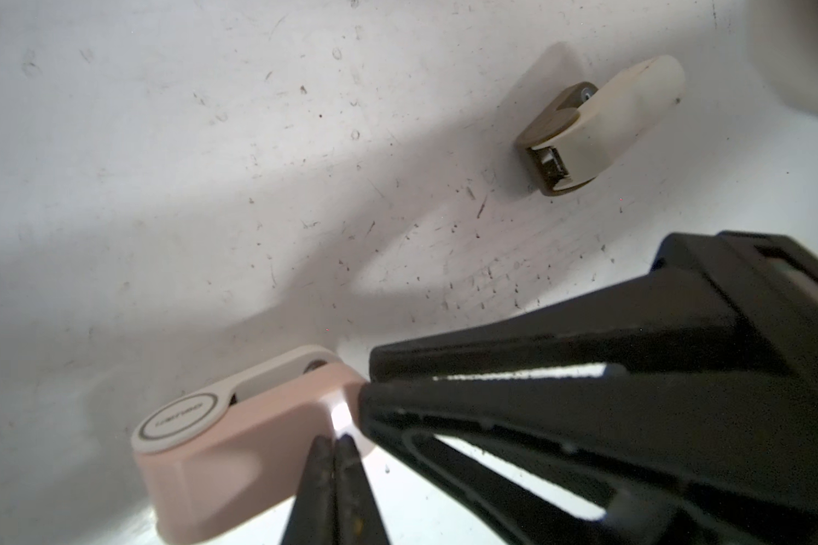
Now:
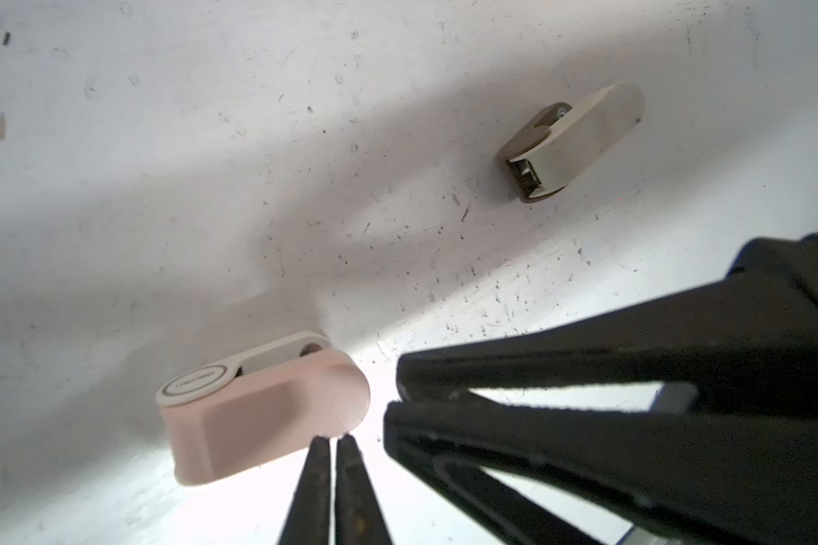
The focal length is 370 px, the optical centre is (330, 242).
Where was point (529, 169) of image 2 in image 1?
[552, 157]
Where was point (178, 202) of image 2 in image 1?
[145, 203]
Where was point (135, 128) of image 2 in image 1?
[89, 112]
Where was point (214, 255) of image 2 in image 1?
[191, 265]
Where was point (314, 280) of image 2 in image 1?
[311, 291]
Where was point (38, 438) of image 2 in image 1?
out of view
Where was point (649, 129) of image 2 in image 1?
[674, 112]
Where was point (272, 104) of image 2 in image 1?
[258, 84]
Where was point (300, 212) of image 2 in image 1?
[293, 211]
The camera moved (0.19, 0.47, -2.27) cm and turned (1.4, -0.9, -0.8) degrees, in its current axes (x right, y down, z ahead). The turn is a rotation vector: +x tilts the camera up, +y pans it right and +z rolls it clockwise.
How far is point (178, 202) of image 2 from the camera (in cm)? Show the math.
Same point in image 1: (145, 203)
Lens distortion: small
With the camera's turn undone = (145, 203) rotated by (-1.4, 0.9, 0.8) degrees = (153, 210)
Shift in x = 153 − 178 = -25 px
Pixels from centre = 153 − 330 = -177 px
Depth = (focal length × move right − pixels from centre × move ahead) / shift = (370 × 0.19 − (-177) × (-2.27)) / (-25) = (70.3 − 401.79) / (-25) = -331.49 / (-25) = 13.3 cm
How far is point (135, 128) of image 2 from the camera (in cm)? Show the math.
Same point in image 1: (89, 112)
Lens distortion: small, but non-square pixels can throw off triangulation
Depth ≈ 13.2 cm
